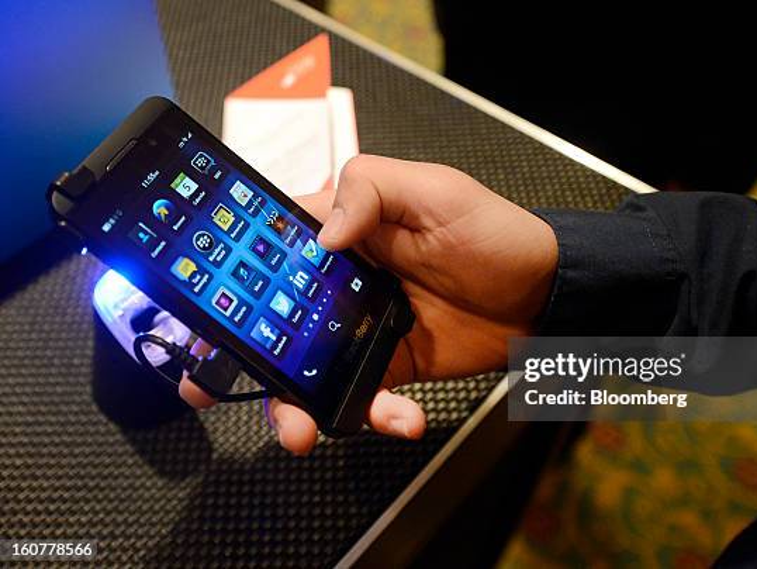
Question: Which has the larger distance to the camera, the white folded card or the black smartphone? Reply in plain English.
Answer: The white folded card is the farther one.

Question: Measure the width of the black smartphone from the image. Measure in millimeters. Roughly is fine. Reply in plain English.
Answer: Around 57 mm across.

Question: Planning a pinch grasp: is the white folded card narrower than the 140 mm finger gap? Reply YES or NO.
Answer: YES

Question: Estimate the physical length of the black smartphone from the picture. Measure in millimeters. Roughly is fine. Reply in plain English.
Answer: Roughly 131 mm.

